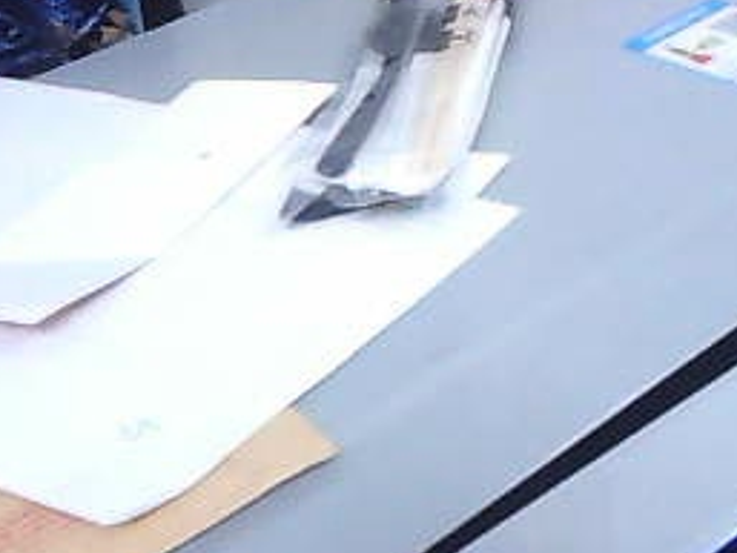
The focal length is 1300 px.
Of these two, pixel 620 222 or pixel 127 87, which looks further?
pixel 127 87

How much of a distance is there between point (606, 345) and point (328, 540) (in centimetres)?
7.9

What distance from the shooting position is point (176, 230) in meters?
0.359

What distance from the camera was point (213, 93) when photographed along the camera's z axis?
42.6 cm

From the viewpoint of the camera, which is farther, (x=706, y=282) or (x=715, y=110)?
(x=715, y=110)

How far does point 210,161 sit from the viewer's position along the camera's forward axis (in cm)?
38.7

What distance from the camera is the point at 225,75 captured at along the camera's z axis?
44.2cm

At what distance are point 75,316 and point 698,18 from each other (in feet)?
0.730

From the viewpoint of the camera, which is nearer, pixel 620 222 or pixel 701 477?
pixel 701 477

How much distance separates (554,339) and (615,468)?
0.072 m

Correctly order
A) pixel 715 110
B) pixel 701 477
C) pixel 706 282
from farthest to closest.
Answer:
1. pixel 715 110
2. pixel 706 282
3. pixel 701 477

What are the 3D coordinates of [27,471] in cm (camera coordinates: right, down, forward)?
(-7.2, 4.1, 28.6)

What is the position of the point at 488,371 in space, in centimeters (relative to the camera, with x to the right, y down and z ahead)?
(2.7, 2.1, 28.9)

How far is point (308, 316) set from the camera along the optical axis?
317 mm

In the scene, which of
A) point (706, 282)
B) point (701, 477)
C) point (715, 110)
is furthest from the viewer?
point (715, 110)

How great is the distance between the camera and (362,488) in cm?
26.5

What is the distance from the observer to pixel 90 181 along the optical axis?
1.276 feet

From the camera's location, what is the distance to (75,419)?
29.7 centimetres

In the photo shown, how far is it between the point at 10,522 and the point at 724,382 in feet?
0.478

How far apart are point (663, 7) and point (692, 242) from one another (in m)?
0.143

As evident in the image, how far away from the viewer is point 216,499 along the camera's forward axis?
0.268 m

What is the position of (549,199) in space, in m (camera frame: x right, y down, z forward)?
(0.048, -0.021, 0.345)

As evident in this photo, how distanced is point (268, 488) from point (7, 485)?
57 mm
